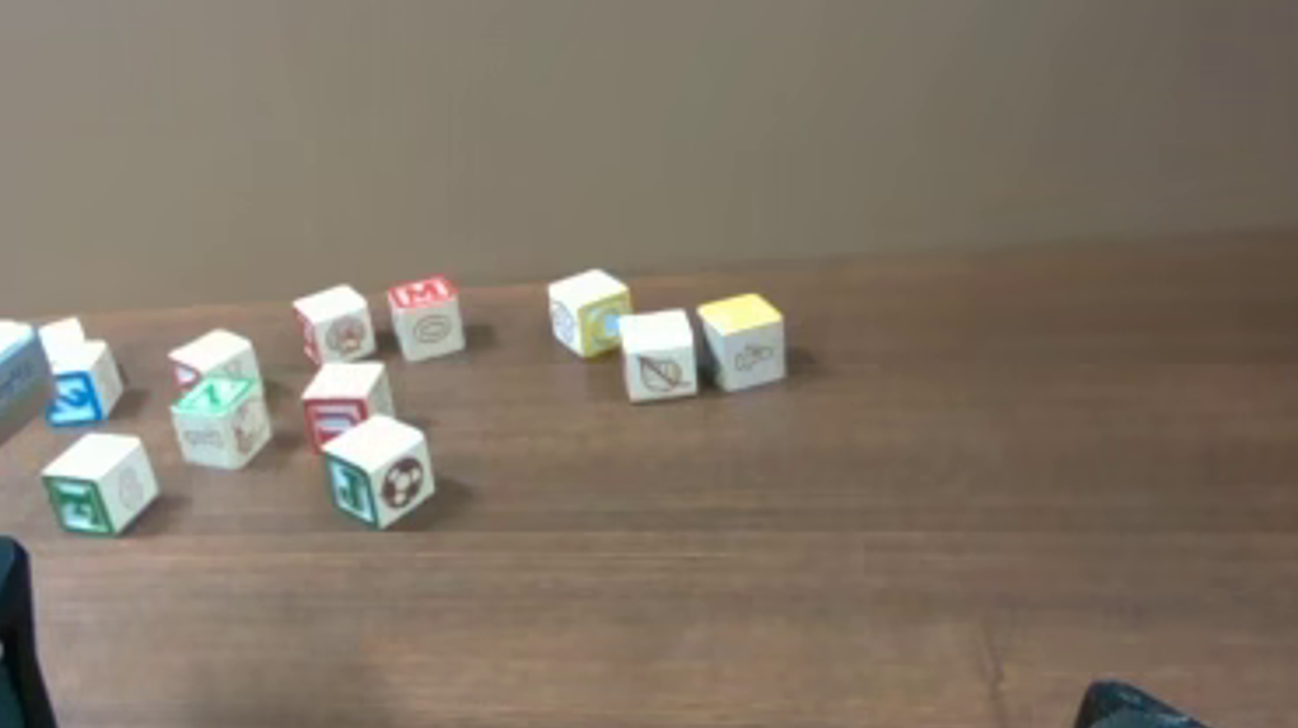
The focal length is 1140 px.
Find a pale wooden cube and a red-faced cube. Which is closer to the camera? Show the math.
Pale wooden cube: pixel (376, 456), depth: about 44.2 cm
Red-faced cube: pixel (344, 393), depth: about 48.9 cm
Comparison: 44.2 < 48.9
Closer to the camera: pale wooden cube
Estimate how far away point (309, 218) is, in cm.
65.2
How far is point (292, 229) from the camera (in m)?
0.657
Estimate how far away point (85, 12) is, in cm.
61.1
